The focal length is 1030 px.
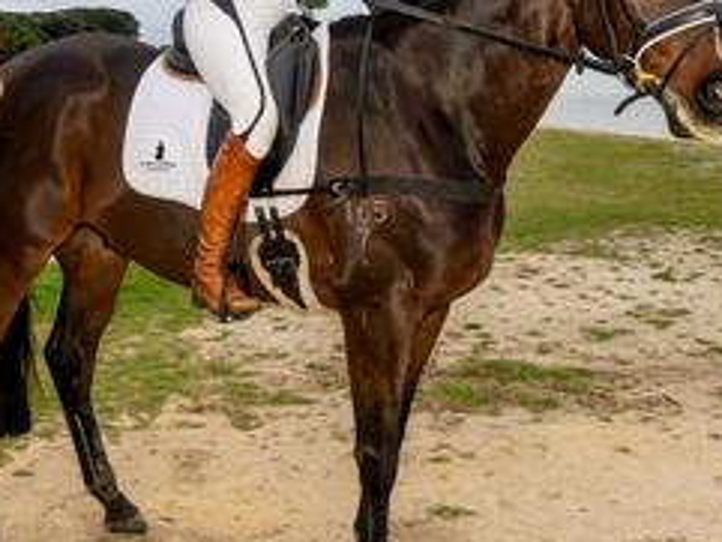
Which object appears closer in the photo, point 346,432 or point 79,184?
point 79,184

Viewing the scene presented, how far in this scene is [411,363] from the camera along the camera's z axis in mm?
5206

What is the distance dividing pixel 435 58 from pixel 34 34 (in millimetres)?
9583

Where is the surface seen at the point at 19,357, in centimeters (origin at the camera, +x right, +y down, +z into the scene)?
(-200, 52, 585)

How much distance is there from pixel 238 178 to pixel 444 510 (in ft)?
8.17

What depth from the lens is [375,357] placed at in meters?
4.85

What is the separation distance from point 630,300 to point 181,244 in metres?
7.13

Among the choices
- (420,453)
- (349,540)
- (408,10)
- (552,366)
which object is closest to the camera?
(408,10)

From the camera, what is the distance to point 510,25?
481 cm

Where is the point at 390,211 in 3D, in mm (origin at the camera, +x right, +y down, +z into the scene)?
(119, -277, 4781)

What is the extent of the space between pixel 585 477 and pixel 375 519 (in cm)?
227

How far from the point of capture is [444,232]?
4.81 meters

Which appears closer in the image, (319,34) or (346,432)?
(319,34)

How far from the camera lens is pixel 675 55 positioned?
14.6ft

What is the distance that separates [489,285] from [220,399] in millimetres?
4773

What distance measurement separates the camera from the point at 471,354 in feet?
30.3

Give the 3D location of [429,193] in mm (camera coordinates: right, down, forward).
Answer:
(291, -358, 4795)

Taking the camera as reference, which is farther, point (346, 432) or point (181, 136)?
point (346, 432)

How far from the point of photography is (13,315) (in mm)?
5626

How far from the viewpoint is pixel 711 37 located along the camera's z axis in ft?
14.5

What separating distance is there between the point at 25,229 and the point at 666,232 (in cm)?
1186

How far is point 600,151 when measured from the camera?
1068 inches

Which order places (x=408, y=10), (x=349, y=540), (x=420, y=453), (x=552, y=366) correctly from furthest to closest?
1. (x=552, y=366)
2. (x=420, y=453)
3. (x=349, y=540)
4. (x=408, y=10)
